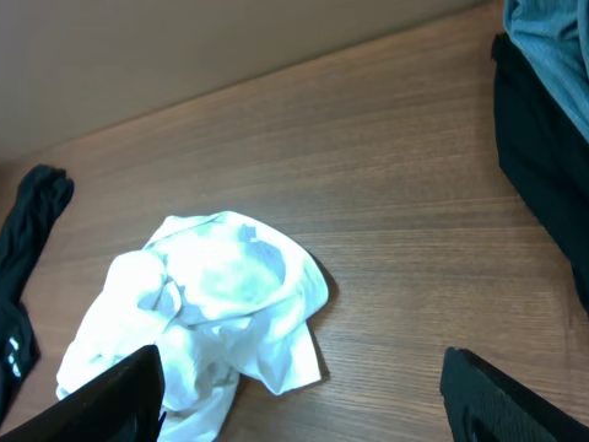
Estimate, in the real 3D scene, the distance from point x=430, y=414 to point x=60, y=407.
[A] 27.8 cm
[B] 16.8 cm

[A] 27.8 cm

Estimate, in the real 3D scene, the distance from point x=329, y=52 to point x=517, y=405.
[A] 101.1 cm
[B] 47.5 cm

[B] 47.5 cm

Estimate, in the real 3D scene, the distance from point x=269, y=209 to point x=55, y=80.
[A] 40.9 cm
[B] 80.4 cm

[A] 40.9 cm

